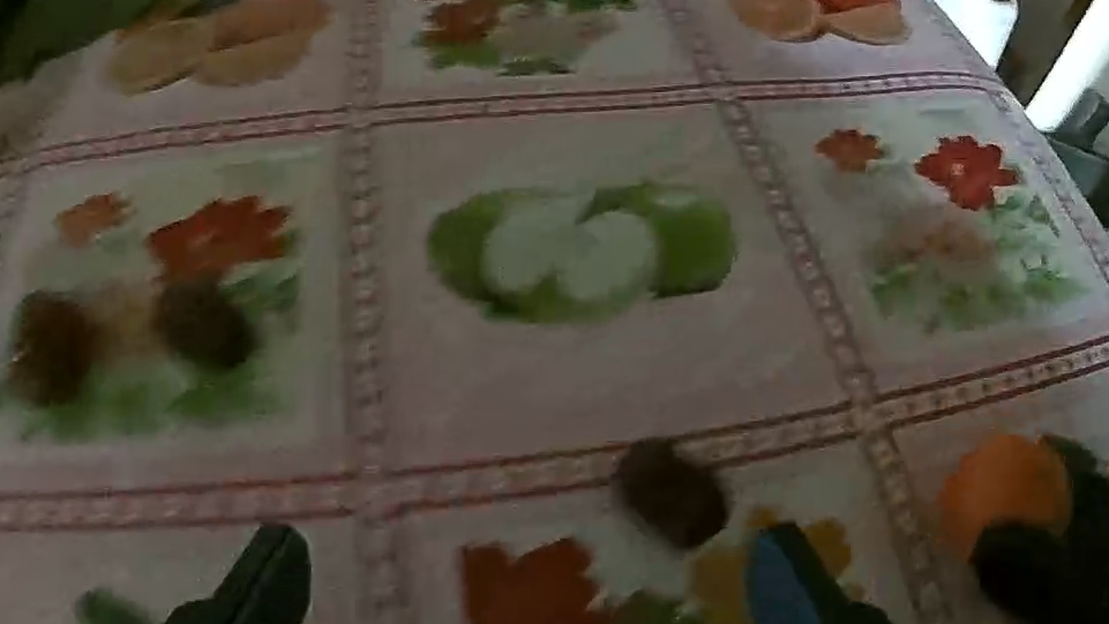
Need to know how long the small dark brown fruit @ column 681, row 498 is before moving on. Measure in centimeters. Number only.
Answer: 2.8
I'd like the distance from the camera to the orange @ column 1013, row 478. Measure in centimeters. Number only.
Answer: 12.0
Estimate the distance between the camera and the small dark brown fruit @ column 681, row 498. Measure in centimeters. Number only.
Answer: 15.4
